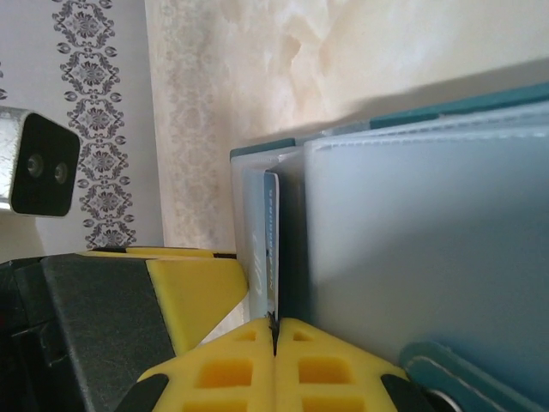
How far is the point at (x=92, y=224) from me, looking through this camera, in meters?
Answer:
About 0.496 m.
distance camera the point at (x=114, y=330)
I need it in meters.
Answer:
About 0.110 m.
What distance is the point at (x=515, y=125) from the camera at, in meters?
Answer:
About 0.047 m.
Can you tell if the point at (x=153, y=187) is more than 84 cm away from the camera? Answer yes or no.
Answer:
No.
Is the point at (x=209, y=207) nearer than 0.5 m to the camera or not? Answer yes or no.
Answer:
Yes.
